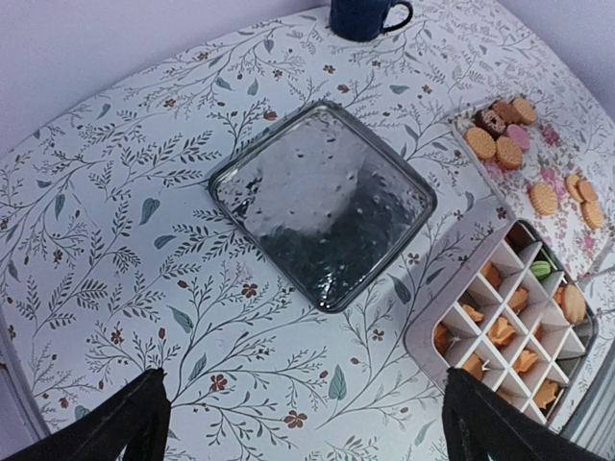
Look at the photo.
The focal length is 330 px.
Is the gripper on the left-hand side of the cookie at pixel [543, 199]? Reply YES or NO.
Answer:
YES
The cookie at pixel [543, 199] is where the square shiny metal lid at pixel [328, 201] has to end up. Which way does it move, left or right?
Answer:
right
